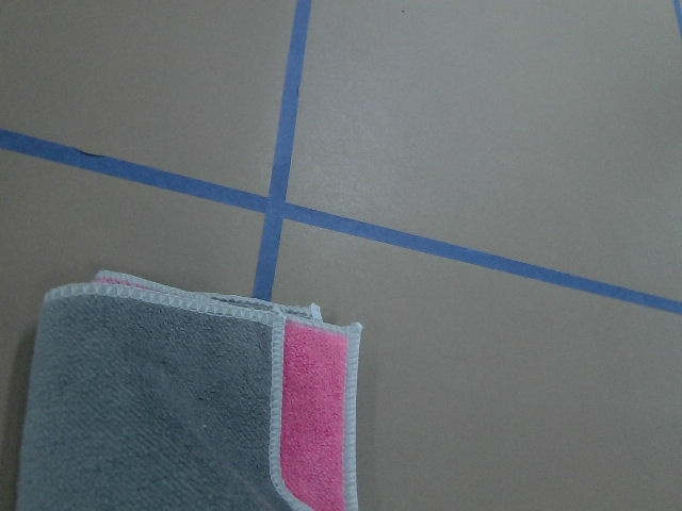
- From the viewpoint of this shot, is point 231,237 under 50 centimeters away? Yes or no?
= yes
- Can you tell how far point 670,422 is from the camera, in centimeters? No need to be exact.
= 33
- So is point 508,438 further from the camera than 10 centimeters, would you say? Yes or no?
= yes
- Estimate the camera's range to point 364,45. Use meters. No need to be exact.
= 0.34
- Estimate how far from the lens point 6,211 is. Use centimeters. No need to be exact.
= 22
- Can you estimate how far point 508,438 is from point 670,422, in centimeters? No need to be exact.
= 13
